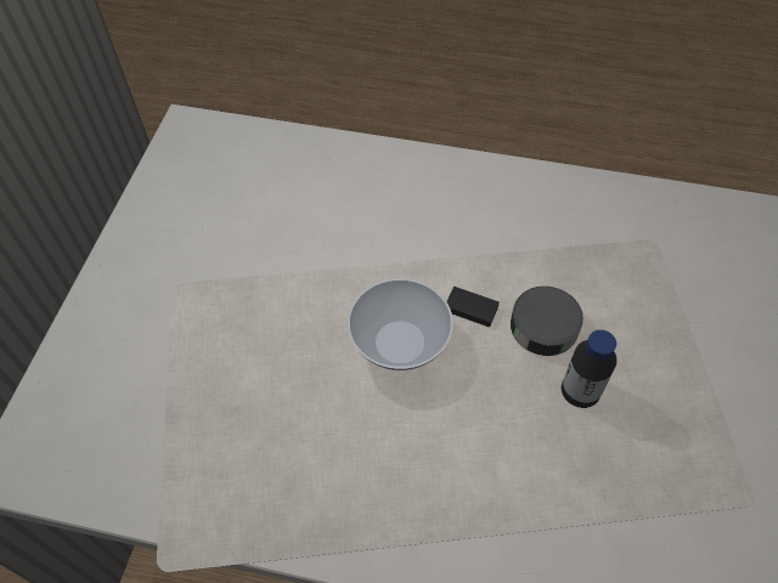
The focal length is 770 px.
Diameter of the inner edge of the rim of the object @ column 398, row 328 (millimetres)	119
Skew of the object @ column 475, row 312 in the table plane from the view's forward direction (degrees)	66
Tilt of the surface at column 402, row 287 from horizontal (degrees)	67
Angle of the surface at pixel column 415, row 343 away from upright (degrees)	90
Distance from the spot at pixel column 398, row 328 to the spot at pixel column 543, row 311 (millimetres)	180
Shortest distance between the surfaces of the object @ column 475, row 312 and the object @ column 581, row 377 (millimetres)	111
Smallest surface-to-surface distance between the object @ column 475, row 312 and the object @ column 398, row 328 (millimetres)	30
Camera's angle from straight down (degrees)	34
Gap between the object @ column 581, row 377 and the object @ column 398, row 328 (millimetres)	138
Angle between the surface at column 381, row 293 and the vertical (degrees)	26
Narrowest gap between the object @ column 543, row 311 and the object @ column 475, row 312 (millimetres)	20
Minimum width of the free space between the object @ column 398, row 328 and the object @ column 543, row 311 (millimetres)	81
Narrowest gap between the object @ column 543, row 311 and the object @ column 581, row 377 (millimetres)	27
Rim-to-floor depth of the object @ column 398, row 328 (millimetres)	47
